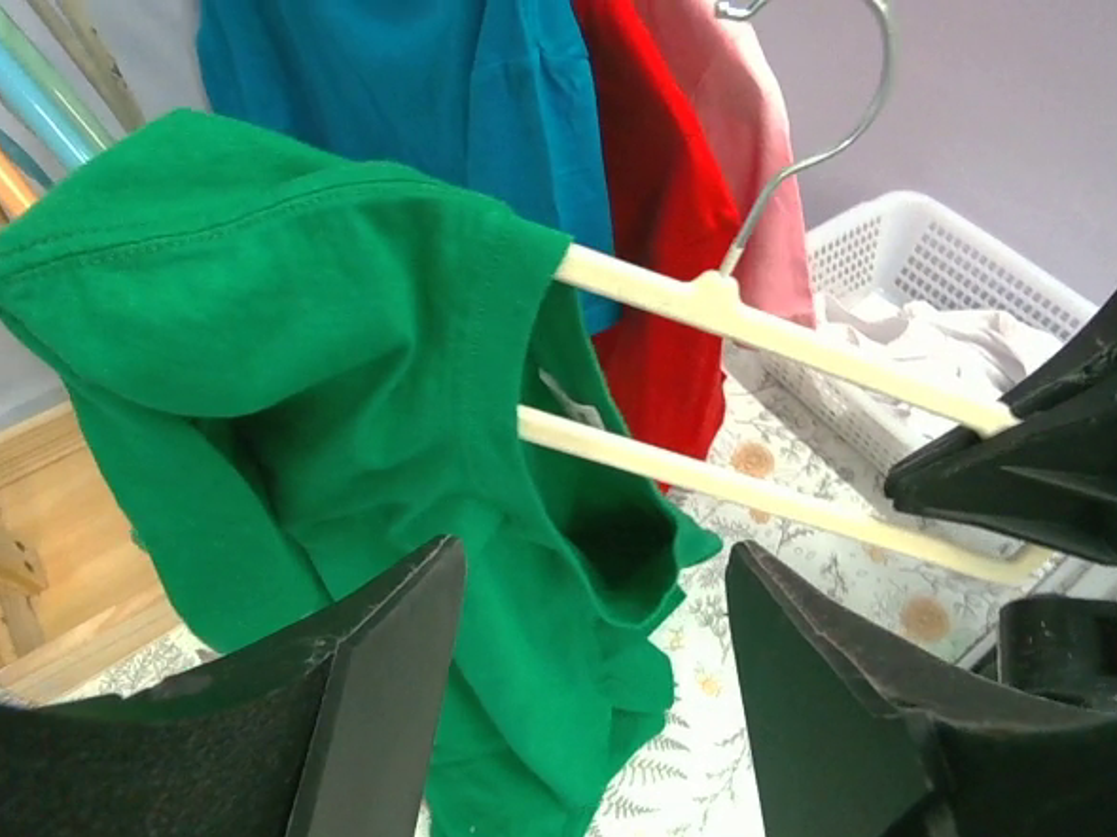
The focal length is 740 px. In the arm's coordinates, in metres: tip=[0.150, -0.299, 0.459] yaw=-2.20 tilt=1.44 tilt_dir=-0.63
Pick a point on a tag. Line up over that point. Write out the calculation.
Tag: pixel (585, 415)
Going straight down, the gripper lands at: (570, 818)
Offset right in the picture: about 0.001 m
Offset up in the picture: about 0.091 m
Picture right, in the arm's axes = (cos(yaw), sin(yaw)) = (cos(-2.20), sin(-2.20)) = (-0.589, -0.808)
Picture up, in the arm's axes = (-sin(yaw), cos(yaw)) = (0.808, -0.589)
Move = offset right * picture right + offset up * picture up = 0.001 * (-0.589, -0.808) + 0.091 * (0.808, -0.589) = (0.073, -0.054) m
Target = tip + move = (0.150, -0.299) + (0.073, -0.054) = (0.223, -0.353) m
Length of the move = sqrt(0.073^2 + (-0.054)^2) = 0.091 m
Lined up to begin with (within 0.02 m)? 0.091 >= 0.02, so no
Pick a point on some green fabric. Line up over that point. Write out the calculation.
Green fabric: pixel (300, 339)
Going straight down, the gripper lands at: (570, 818)
Offset right in the picture: about -0.077 m
Offset up in the picture: about 0.068 m
Picture right, in the arm's axes = (cos(yaw), sin(yaw)) = (cos(-2.20), sin(-2.20)) = (-0.589, -0.808)
Picture up, in the arm's axes = (-sin(yaw), cos(yaw)) = (0.808, -0.589)
Move = offset right * picture right + offset up * picture up = -0.077 * (-0.589, -0.808) + 0.068 * (0.808, -0.589) = (0.100, 0.022) m
Target = tip + move = (0.150, -0.299) + (0.100, 0.022) = (0.250, -0.277) m
Length of the move = sqrt(0.100^2 + 0.022^2) = 0.102 m
Lined up to begin with (within 0.02 m)? 0.102 >= 0.02, so no
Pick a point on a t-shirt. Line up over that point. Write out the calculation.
T-shirt: pixel (472, 93)
Going straight down, the gripper lands at: (570, 818)
Offset right in the picture: about -0.059 m
Offset up in the picture: about 0.283 m
Picture right, in the arm's axes = (cos(yaw), sin(yaw)) = (cos(-2.20), sin(-2.20)) = (-0.589, -0.808)
Picture up, in the arm's axes = (-sin(yaw), cos(yaw)) = (0.808, -0.589)
Move = offset right * picture right + offset up * picture up = -0.059 * (-0.589, -0.808) + 0.283 * (0.808, -0.589) = (0.263, -0.119) m
Target = tip + move = (0.150, -0.299) + (0.263, -0.119) = (0.413, -0.418) m
Length of the move = sqrt(0.263^2 + (-0.119)^2) = 0.289 m
Lined up to begin with (within 0.02 m)? 0.289 >= 0.02, so no
